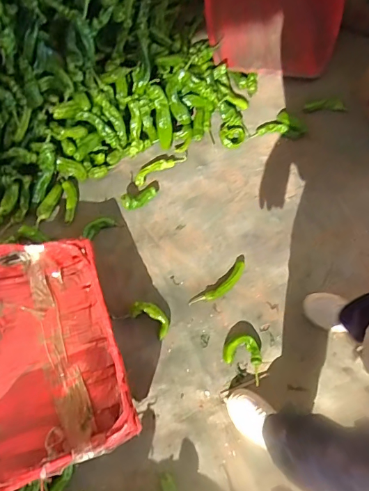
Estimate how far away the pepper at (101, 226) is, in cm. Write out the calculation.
Endpoints: (82, 237), (112, 219)
True size ≈ 10.7 cm
Size in pixels = √((112 - 82)² + (237 - 219)²) = 35 px
Focal length ≈ 390 px
Depth = focal length × true size / size in pixels = 390 × 10.7 / 35 = 119.2 cm
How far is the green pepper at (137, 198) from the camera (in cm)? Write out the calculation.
Endpoints: (121, 202), (157, 192)
True size ≈ 11.7 cm
Size in pixels = √((157 - 121)² + (202 - 192)²) = 37 px
Depth = focal length × true size / size in pixels = 390 × 11.7 / 37 = 123.3 cm
